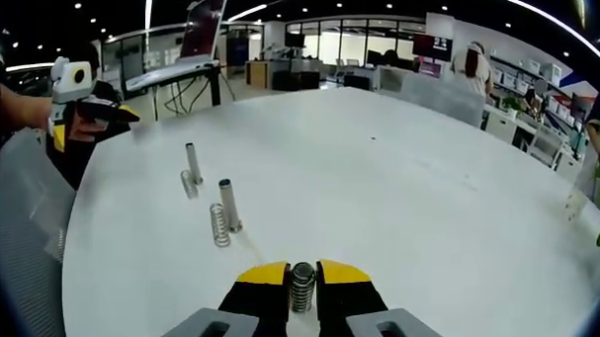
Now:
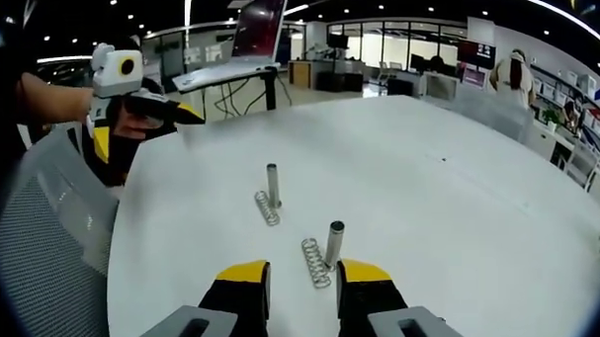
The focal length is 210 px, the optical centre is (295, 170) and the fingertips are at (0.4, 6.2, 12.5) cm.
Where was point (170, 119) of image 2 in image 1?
[115, 120]
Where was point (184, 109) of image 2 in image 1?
[125, 110]
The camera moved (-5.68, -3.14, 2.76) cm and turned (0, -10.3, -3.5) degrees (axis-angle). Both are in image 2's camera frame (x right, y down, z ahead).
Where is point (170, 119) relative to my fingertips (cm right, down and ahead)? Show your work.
Same point in image 1: (115, 120)
Lens distortion: too large to triangulate
Depth by eye: about 25.7 cm
Right of the camera: about -18.0 cm
Down from the camera: about -7.3 cm
Offset = (right, down, depth) - fingertips = (-18.0, -7.3, 25.7) - (0.4, 6.2, 12.5) = (-18.4, -13.5, 13.2) cm
Would closing now pinch that exact spot? no
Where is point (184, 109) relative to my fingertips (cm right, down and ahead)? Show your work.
Same point in image 1: (125, 110)
Lens distortion: too large to triangulate
Depth by eye: about 26.1 cm
Right of the camera: about -15.9 cm
Down from the camera: about -8.7 cm
Offset = (right, down, depth) - fingertips = (-15.9, -8.7, 26.1) - (0.4, 6.2, 12.5) = (-16.3, -14.9, 13.6) cm
Would closing now pinch that exact spot? no
